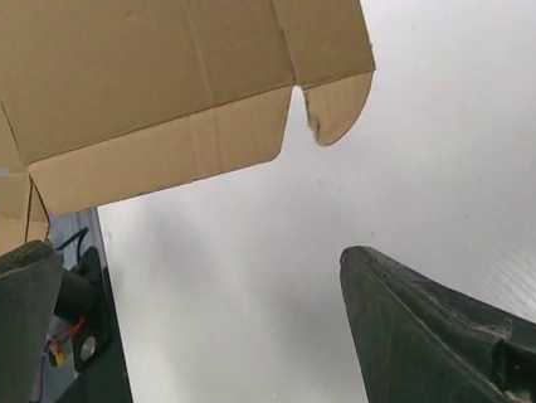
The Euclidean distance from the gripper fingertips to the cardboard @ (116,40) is 0.10 m.
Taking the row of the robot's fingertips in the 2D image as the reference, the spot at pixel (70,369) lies below it.
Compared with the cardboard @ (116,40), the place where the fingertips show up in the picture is lower.
